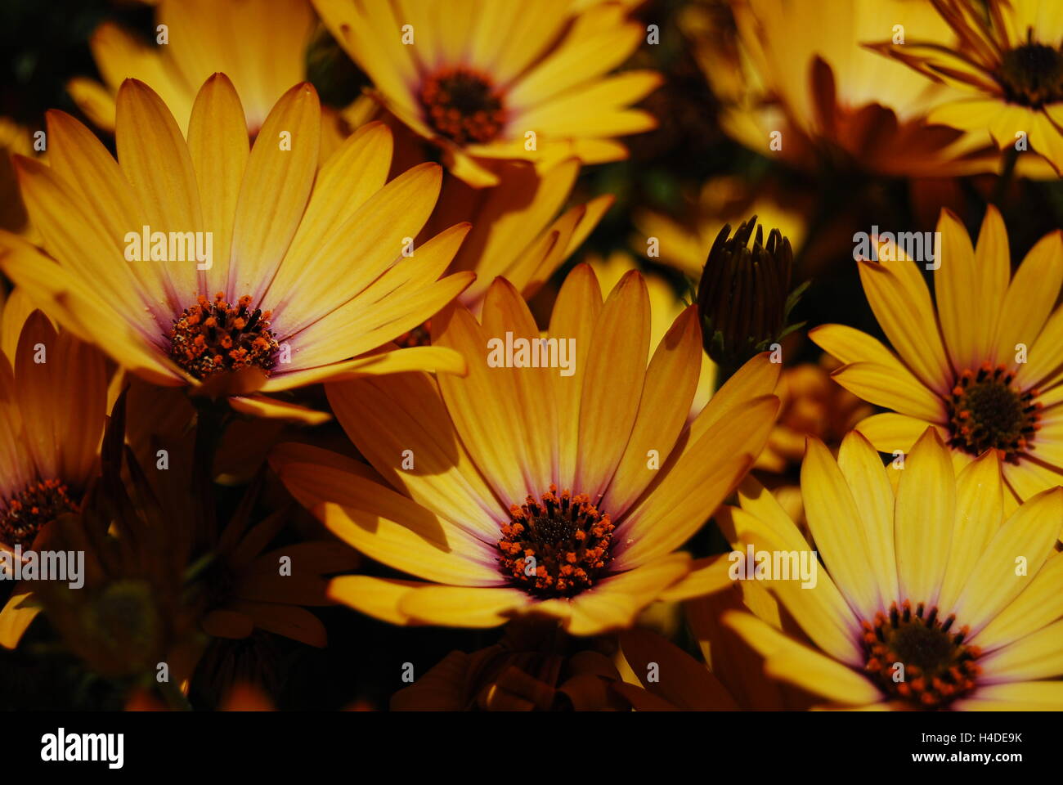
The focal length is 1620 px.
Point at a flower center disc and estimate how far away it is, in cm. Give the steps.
Pixel: (555, 544)
Edge pixels: (499, 568), (610, 522)
Size in the image = sqrt((610 - 499)**2 + (568 - 522)**2) = 120 px
Real size ~ 1.3 cm
Depth = focal length * real size / size in the image = 1620 * 1.3 / 120 = 17.6 cm
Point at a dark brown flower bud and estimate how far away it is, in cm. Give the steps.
Pixel: (745, 293)
Edge pixels: (732, 367), (755, 216)
Size in the image = sqrt((755 - 732)**2 + (367 - 216)**2) = 153 px
Real size ~ 1.7 cm
Depth = focal length * real size / size in the image = 1620 * 1.7 / 153 = 18.0 cm
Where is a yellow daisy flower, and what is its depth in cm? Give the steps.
Pixel: (535, 465)
Edge pixels: (330, 529), (773, 396)
Size in the image = sqrt((773 - 330)**2 + (529 - 396)**2) = 463 px
Real size ~ 5.0 cm
Depth = focal length * real size / size in the image = 1620 * 5.0 / 463 = 17.5 cm
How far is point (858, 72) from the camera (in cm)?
24.1
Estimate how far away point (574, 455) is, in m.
0.185
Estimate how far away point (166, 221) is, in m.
0.179
